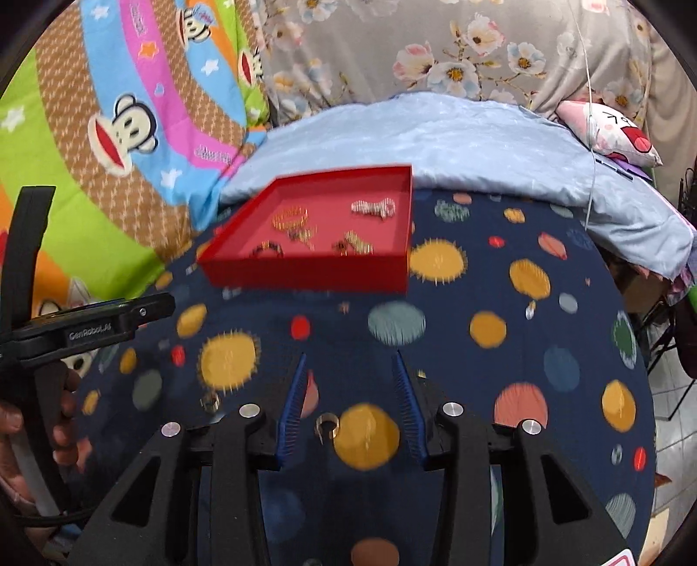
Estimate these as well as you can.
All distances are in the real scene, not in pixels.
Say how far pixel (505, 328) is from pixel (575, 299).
10.4 centimetres

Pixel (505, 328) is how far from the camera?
20.9 centimetres

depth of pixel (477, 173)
37.2 centimetres

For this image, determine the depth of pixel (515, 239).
29.3 centimetres

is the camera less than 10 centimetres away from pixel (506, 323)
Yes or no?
no

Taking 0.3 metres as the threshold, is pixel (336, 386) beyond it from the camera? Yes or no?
no

